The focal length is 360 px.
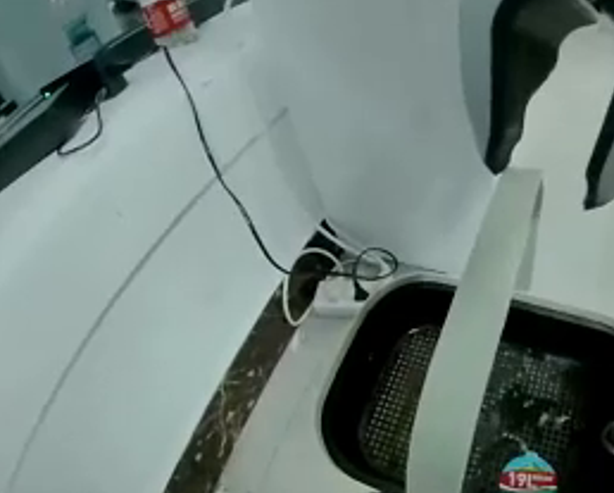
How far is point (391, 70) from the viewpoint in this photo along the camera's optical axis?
0.355 metres

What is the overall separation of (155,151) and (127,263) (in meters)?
0.107

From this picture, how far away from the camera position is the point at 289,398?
20.74 inches

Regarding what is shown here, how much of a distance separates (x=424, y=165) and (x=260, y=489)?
0.483m

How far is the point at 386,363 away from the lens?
0.359m

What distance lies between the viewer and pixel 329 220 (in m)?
0.597

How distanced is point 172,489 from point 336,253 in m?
0.422

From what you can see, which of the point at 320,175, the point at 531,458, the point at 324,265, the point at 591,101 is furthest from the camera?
the point at 591,101

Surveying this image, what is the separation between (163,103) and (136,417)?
32.0 cm

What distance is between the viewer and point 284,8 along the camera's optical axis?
1.228ft

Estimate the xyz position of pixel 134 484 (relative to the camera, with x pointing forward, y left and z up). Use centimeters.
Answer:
(36.7, 21.6, -25.2)

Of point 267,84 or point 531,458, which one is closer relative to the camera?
point 531,458

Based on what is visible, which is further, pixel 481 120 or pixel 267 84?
pixel 267 84

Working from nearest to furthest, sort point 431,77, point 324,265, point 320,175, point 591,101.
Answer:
1. point 431,77
2. point 320,175
3. point 324,265
4. point 591,101

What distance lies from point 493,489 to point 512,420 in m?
0.068

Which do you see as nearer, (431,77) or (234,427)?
(431,77)

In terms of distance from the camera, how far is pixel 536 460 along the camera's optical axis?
0.228 m

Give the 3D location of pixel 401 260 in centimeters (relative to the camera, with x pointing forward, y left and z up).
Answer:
(56.0, -14.6, -2.0)

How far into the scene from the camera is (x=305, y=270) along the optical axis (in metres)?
0.585

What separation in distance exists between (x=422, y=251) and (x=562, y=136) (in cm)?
53.1

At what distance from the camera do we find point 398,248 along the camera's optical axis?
544 mm

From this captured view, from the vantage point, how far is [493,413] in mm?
273

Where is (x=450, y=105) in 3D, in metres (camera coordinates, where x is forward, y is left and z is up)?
(0.343, -0.135, 0.148)
